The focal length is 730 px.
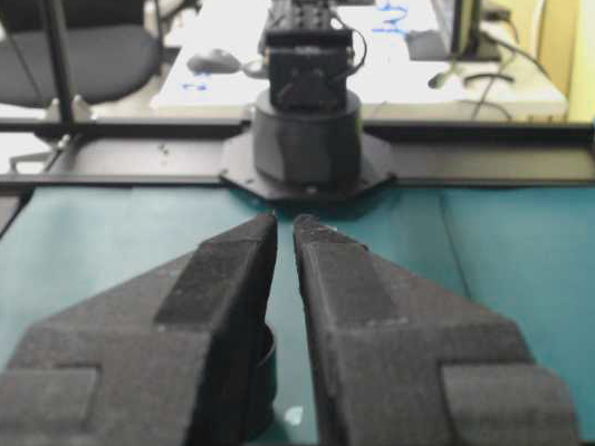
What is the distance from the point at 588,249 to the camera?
667mm

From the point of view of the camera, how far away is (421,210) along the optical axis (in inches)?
28.89

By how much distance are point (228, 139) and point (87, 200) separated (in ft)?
0.653

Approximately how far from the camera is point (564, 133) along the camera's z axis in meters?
0.868

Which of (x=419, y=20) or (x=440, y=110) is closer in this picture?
(x=440, y=110)

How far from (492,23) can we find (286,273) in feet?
3.764

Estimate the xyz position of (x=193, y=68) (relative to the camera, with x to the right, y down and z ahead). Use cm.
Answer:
(-16.6, -24.7, 116.1)

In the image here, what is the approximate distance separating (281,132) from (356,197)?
0.108 meters

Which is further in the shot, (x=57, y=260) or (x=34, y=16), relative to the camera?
(x=34, y=16)

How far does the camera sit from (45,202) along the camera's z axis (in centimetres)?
76.7

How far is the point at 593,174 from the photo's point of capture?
0.790 m

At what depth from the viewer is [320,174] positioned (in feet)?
2.370

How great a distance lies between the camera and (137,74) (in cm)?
165.9

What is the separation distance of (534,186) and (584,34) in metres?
1.192

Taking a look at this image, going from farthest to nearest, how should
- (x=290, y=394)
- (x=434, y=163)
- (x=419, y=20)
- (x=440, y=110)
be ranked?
(x=419, y=20) → (x=440, y=110) → (x=434, y=163) → (x=290, y=394)

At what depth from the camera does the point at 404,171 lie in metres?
0.807

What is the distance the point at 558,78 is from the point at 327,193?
4.481 feet

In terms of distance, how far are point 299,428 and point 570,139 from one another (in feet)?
1.830

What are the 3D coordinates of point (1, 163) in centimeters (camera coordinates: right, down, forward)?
(-34.6, -7.0, 85.7)

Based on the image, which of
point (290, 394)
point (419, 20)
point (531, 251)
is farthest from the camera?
point (419, 20)

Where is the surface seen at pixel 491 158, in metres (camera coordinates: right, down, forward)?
(0.223, -0.074, 0.828)

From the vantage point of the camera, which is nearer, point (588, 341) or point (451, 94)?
point (588, 341)

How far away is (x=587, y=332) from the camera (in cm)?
56.6
